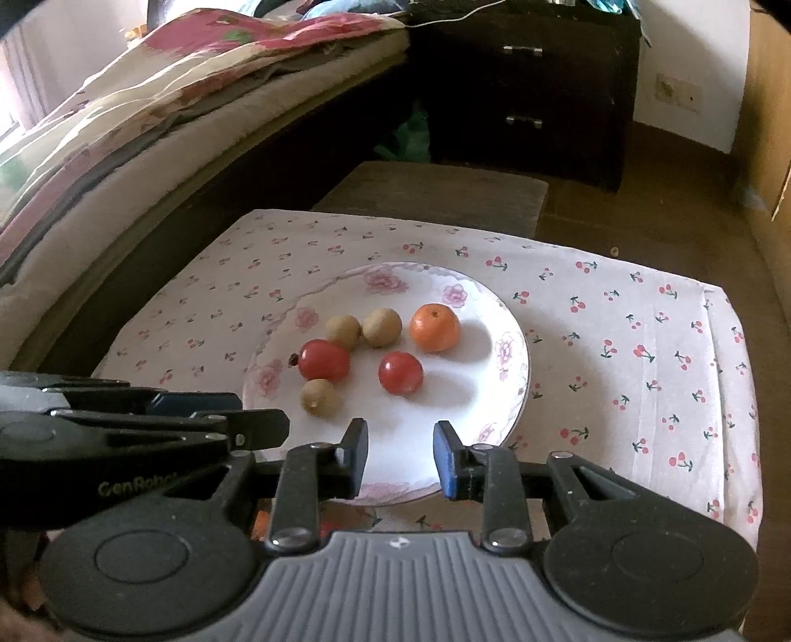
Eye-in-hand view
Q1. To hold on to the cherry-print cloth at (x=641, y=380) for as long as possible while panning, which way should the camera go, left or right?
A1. right

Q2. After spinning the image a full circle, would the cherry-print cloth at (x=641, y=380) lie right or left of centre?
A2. right

